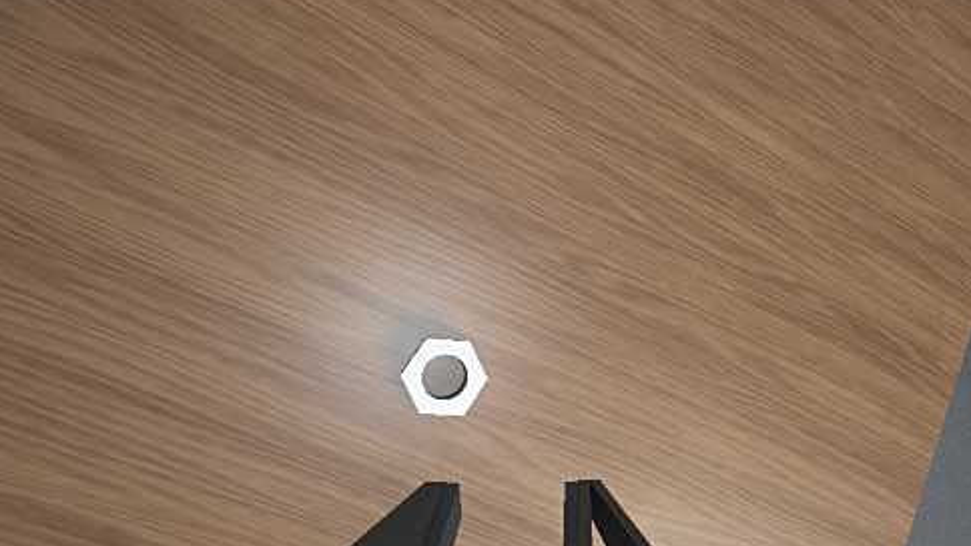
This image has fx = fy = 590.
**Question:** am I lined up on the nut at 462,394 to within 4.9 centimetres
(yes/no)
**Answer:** No

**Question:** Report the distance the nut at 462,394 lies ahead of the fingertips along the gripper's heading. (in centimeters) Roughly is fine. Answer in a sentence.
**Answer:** Measured along the approach axis, the fingertips are short of the nut at 462,394 by 16 centimetres.

